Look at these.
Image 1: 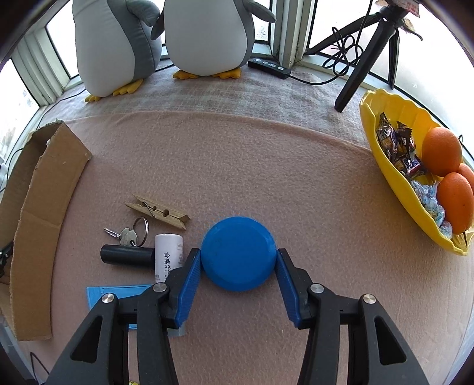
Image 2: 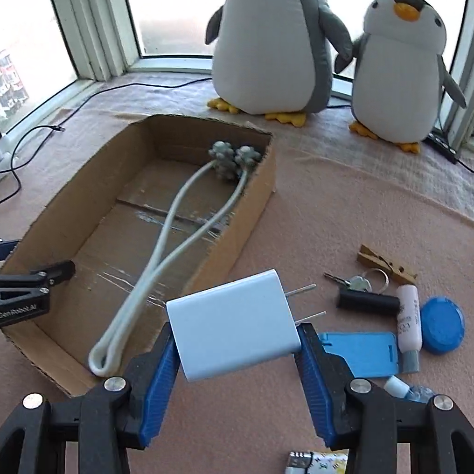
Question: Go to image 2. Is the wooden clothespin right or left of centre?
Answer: right

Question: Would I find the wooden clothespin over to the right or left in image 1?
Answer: left

